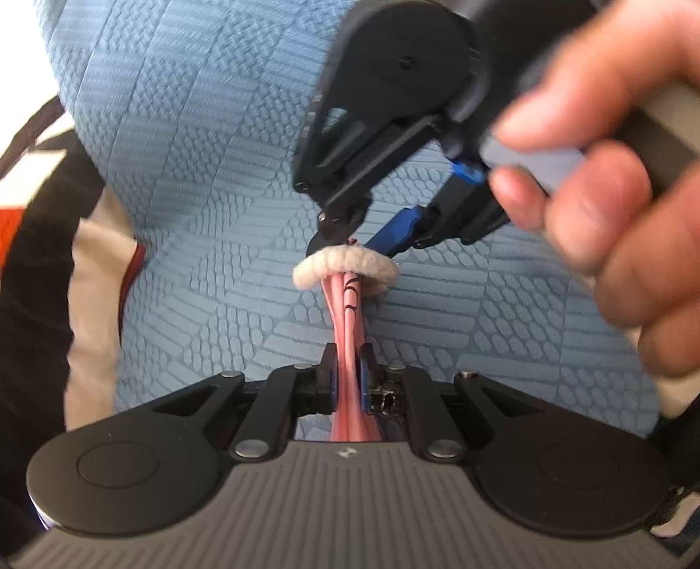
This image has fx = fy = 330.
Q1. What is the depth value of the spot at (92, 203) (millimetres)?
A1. 273mm.

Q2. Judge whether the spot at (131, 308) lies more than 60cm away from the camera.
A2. No.

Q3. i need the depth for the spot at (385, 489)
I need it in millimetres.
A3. 48mm.

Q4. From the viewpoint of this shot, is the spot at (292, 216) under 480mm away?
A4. Yes.

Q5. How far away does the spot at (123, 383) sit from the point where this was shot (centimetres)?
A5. 20.5cm.

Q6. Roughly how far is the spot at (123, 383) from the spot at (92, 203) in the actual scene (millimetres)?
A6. 204mm.

